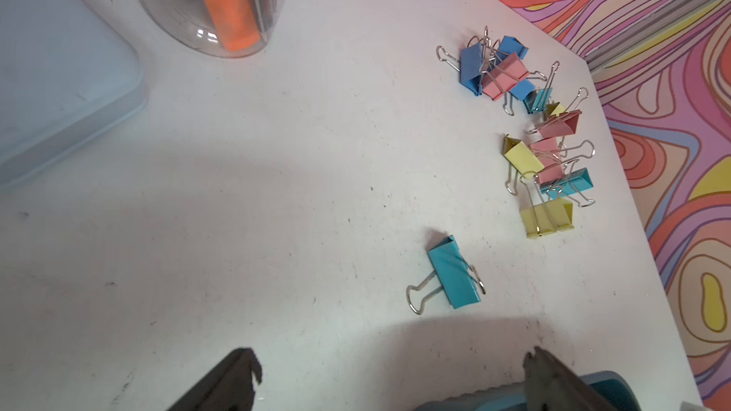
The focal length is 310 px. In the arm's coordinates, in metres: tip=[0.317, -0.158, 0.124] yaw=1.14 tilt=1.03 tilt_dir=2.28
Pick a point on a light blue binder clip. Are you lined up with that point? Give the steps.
Light blue binder clip: at (455, 271)
Spot straight below the gripper: (276, 355)
Gap right in the image ≈ 0.133 m
Gap up in the image ≈ 0.057 m
Image right, in the arm's axes = (cos(yaw), sin(yaw)) = (cos(1.14), sin(1.14)) = (0.418, 0.909)
Image up, in the arm's axes = (-sin(yaw), cos(yaw)) = (-0.909, 0.418)
Move = gap right × image right + gap up × image up = 0.133 × (0.418, 0.909) + 0.057 × (-0.909, 0.418) = (0.004, 0.145) m
Goal = tip + move = (0.317, -0.158) + (0.004, 0.145) = (0.321, -0.013) m
Distance to move = √(0.004² + 0.145²) = 0.145 m
Lined up (within 0.02 m)? 0.145 ≥ 0.02, so no
